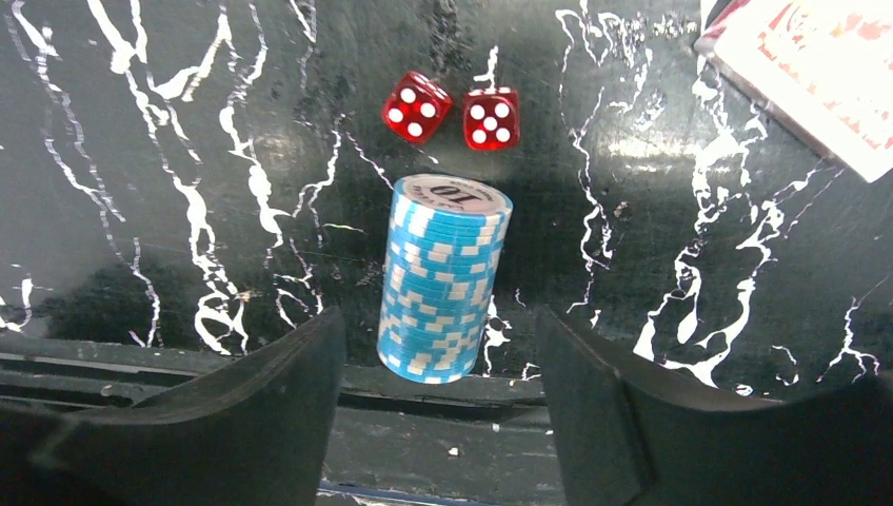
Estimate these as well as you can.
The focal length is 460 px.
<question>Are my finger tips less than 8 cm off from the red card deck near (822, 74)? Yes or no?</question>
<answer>No.</answer>
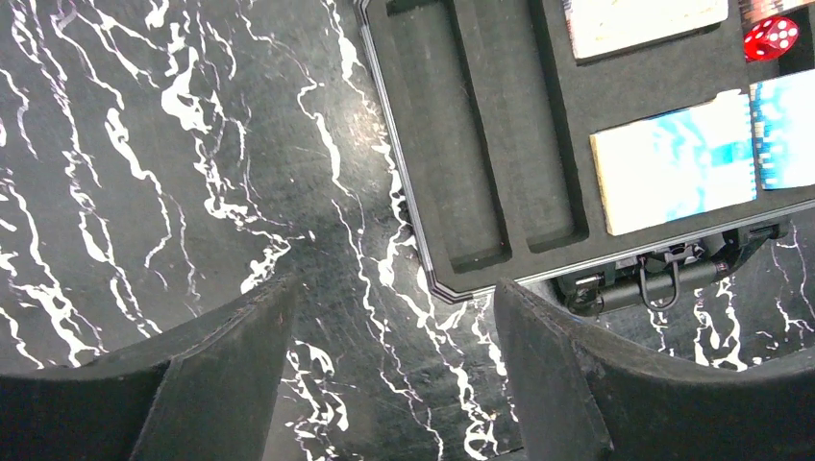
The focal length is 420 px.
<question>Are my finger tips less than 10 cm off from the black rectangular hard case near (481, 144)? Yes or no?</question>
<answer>No.</answer>
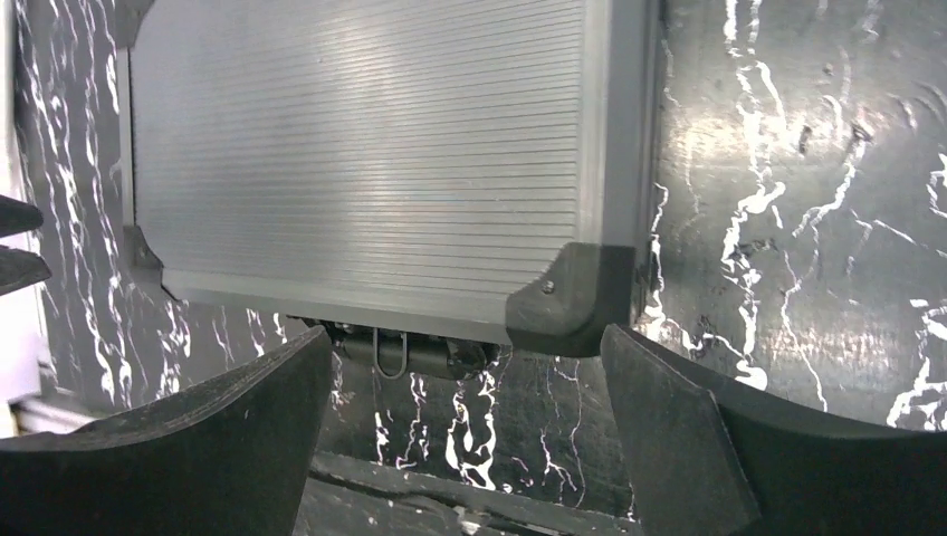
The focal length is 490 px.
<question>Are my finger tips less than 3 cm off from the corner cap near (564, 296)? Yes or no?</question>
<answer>No.</answer>
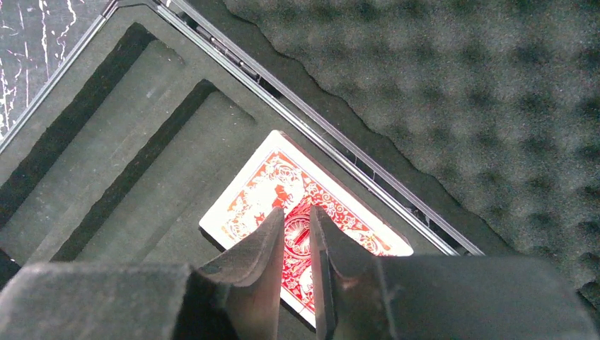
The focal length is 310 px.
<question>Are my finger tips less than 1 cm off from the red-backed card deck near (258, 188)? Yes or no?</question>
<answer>No.</answer>
